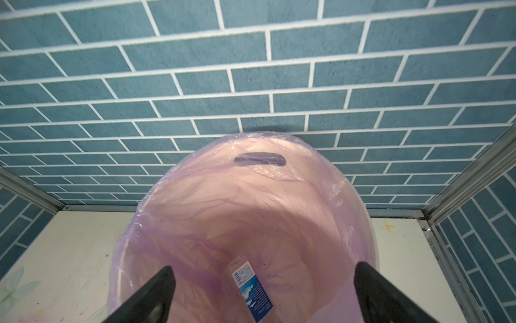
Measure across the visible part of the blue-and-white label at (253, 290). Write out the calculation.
Actual size ≈ 4.0 cm
Edges: (243, 296), (261, 286)
Size in pixels = sqrt((261 - 243)^2 + (296 - 286)^2) = 21 px
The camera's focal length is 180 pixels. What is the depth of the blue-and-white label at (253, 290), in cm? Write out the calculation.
Depth = focal length * actual size / size in pixels = 180 * 4.0 / 21 = 34.3 cm
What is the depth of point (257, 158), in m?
0.29
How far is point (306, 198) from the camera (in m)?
0.31
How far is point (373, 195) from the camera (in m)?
0.49
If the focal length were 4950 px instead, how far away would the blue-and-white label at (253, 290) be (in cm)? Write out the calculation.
Depth = focal length * actual size / size in pixels = 4950 * 4.0 / 21 = 942.9 cm
